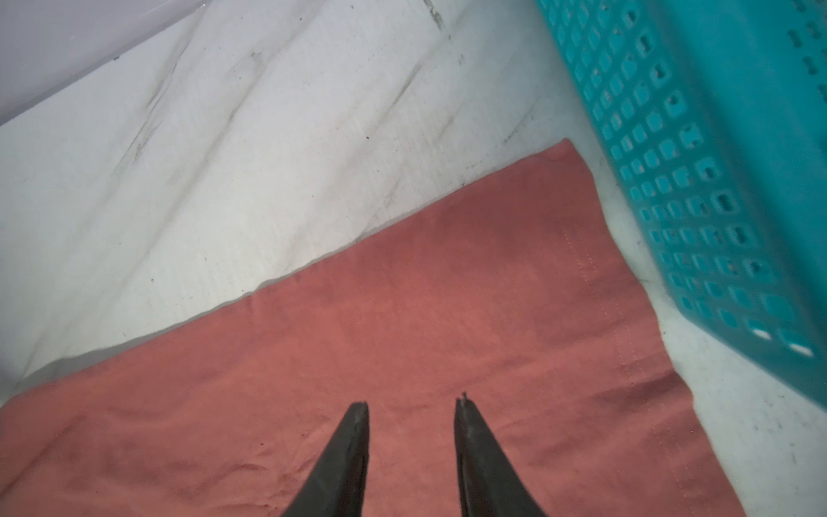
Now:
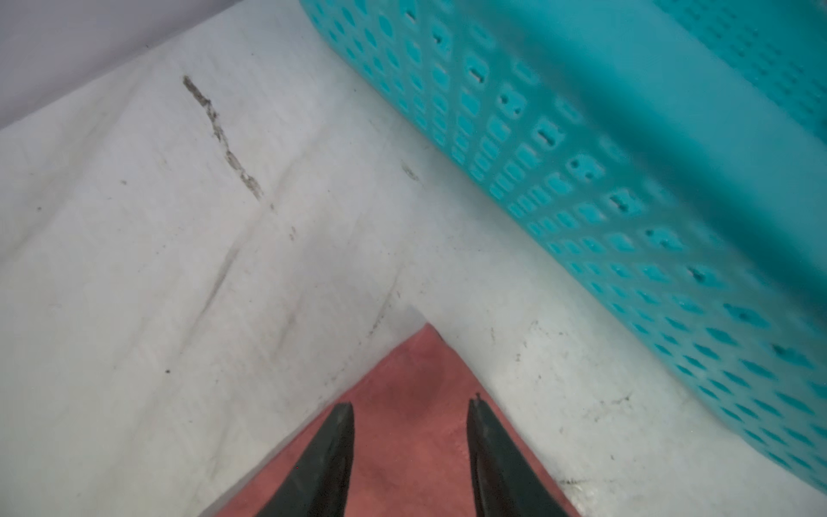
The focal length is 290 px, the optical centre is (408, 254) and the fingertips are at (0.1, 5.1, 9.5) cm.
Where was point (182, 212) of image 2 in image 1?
[387, 33]
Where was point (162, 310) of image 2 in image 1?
[368, 98]
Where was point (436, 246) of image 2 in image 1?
[569, 87]
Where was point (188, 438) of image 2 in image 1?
[375, 181]
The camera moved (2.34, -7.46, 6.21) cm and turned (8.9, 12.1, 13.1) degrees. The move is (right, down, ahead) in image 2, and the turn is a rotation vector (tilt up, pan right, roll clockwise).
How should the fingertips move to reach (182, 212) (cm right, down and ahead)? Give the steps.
Same point in image 1: (387, 33)
Lens distortion: small, but non-square pixels can throw off triangulation
Depth ≈ 13.3 cm
Right of the camera = (x − centre x) × depth ÷ focal length = (182 − 408) × 13.3 ÷ 290 = -10.4 cm
Down from the camera = (y − centre y) × depth ÷ focal length = (212 − 254) × 13.3 ÷ 290 = -1.9 cm
Offset = (right, down, depth) − fingertips = (-10.4, -1.9, 13.3) − (0.1, 5.1, 9.5) = (-10.5, -7.0, 3.8) cm
Would the fingertips close on that exact spot? no
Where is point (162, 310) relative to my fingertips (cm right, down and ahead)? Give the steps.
Same point in image 1: (368, 98)
Lens distortion: small, but non-square pixels can throw off triangulation
Depth ≈ 12.5 cm
Right of the camera ≈ -10.6 cm
Down from the camera ≈ 2.2 cm
Offset = (right, down, depth) − fingertips = (-10.6, 2.2, 12.5) − (0.1, 5.1, 9.5) = (-10.7, -2.9, 3.0) cm
Would the fingertips close on that exact spot? no
